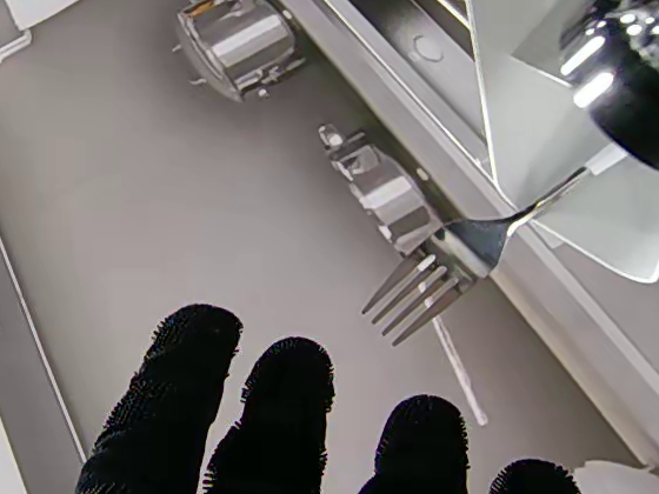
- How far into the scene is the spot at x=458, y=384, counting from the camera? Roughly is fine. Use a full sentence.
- The camera depth at the spot at x=458, y=384 is 48 cm.
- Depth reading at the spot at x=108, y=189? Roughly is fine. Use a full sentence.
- The spot at x=108, y=189 is at a depth of 55 cm.
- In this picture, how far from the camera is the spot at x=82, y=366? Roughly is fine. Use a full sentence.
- From the lens, the spot at x=82, y=366 is about 50 cm away.
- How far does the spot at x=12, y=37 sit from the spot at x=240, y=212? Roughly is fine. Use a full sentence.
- From the spot at x=240, y=212 to the spot at x=12, y=37 it is 34 cm.
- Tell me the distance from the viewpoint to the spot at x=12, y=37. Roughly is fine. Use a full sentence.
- Relative to the camera, the spot at x=12, y=37 sits at a depth of 63 cm.
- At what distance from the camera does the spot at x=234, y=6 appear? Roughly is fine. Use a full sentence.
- By my estimate, the spot at x=234, y=6 is 61 cm from the camera.
